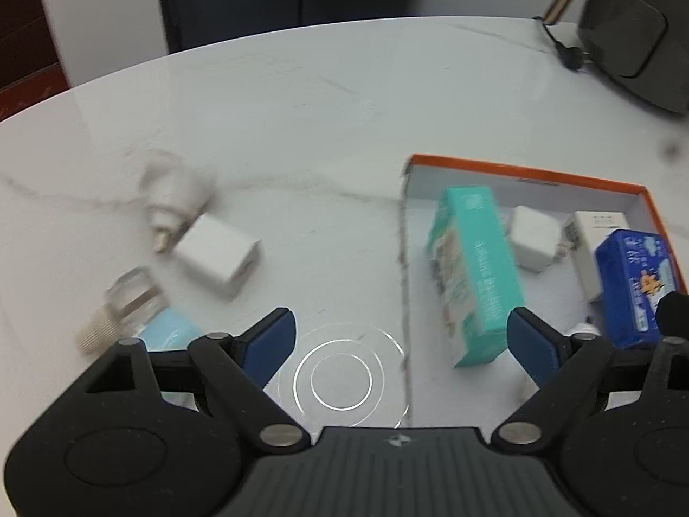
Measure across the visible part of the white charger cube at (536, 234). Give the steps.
True size ≈ 5.0 cm
Opposite edges: (528, 207), (547, 267)
Size in pixels = √((547 - 528)² + (267 - 207)²) = 63 px
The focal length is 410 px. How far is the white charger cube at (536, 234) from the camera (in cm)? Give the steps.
Distance = focal length × true size / size in pixels = 410 × 5.0 / 63 = 32.5 cm
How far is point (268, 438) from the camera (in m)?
0.059
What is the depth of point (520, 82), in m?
0.488
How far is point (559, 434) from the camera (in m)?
0.061
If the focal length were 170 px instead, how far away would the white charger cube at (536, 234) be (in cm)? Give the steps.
Distance = focal length × true size / size in pixels = 170 × 5.0 / 63 = 13.5 cm
